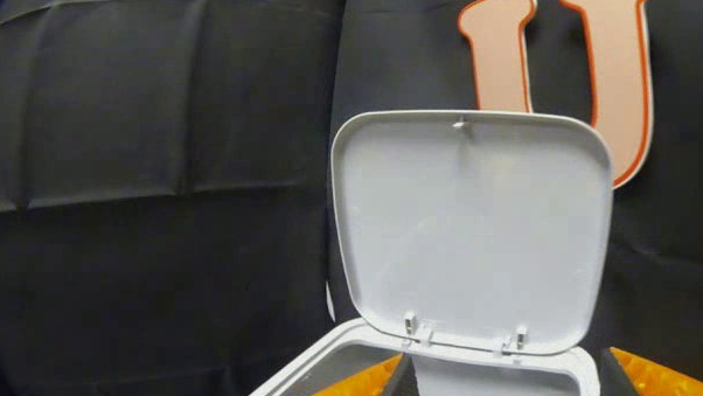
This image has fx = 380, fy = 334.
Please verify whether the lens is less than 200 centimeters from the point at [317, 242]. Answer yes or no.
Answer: Yes
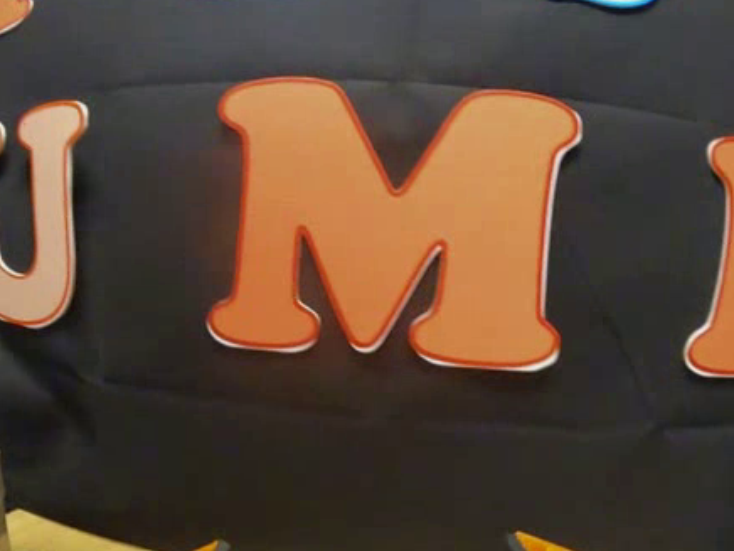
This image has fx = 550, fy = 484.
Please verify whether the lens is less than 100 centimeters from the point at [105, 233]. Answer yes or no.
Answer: Yes
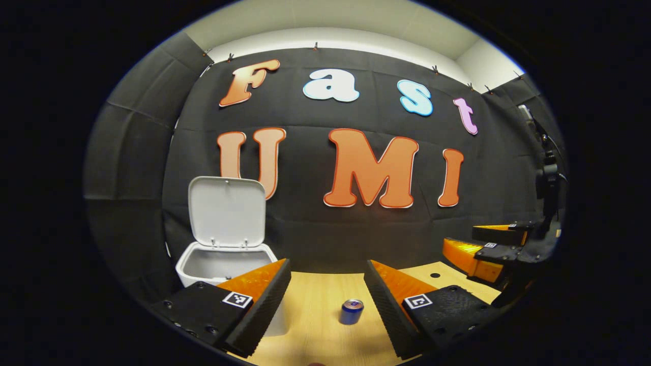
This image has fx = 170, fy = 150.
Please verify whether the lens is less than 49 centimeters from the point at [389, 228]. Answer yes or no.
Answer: No
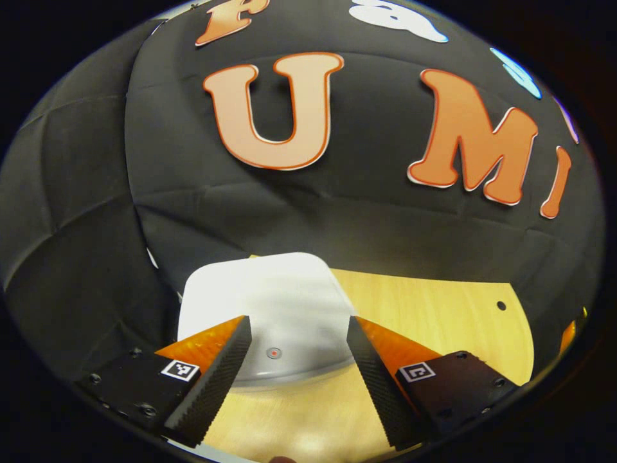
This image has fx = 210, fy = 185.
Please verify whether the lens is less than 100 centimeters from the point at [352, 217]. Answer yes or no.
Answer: Yes
